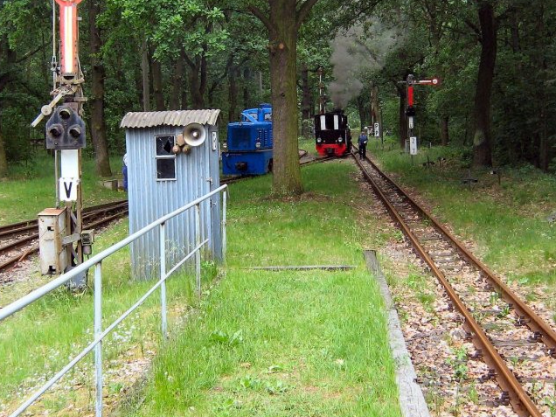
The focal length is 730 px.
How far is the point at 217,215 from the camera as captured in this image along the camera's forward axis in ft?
37.8

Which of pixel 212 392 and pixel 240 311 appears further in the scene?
pixel 240 311

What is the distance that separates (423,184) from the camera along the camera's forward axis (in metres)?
25.7

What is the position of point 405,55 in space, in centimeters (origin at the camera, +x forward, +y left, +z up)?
(4121, -712, 858)

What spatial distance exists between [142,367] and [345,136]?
132 ft

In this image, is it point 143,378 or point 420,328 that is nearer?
point 143,378

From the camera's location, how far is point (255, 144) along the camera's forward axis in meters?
33.3

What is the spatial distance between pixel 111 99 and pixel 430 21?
16.7 m

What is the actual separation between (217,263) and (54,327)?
12.2 ft

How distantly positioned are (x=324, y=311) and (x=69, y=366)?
4329 mm

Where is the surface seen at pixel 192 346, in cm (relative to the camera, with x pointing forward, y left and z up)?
(689, 80, -129)

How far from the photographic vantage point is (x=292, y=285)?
32.4 ft

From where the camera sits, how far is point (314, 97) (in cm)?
7872

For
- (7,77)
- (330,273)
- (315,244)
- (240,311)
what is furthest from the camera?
(7,77)

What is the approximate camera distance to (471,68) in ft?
109

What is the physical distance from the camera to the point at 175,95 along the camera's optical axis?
37.9 meters

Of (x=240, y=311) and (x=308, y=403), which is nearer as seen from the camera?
(x=308, y=403)

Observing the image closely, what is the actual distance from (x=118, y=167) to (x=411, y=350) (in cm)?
3000

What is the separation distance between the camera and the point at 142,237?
11327 millimetres

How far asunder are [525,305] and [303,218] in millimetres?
7930

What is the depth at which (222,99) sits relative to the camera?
194 ft

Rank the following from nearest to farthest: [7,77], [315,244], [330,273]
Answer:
[330,273] → [315,244] → [7,77]

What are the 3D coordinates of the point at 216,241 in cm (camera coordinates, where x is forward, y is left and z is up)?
(1166, 98, -53)
